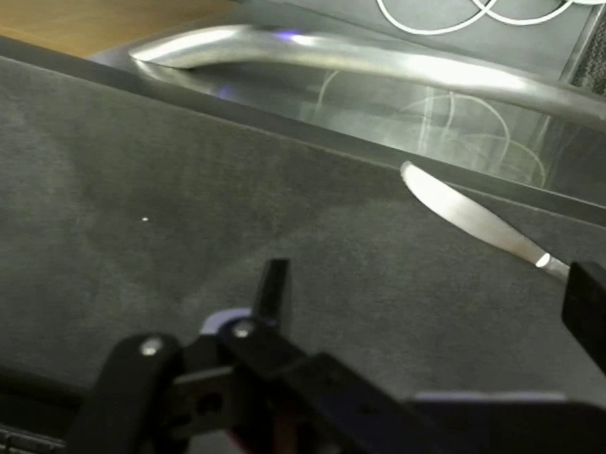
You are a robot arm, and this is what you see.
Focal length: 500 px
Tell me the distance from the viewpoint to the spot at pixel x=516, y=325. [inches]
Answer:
~12 in.
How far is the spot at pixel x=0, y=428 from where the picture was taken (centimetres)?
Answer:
~34 cm.
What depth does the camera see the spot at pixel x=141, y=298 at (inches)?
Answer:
~13 in.
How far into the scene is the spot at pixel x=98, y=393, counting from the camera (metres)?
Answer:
~0.09 m.
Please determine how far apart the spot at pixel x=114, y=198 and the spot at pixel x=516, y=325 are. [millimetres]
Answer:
~260 mm.
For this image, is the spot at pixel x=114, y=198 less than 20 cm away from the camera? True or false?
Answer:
False.
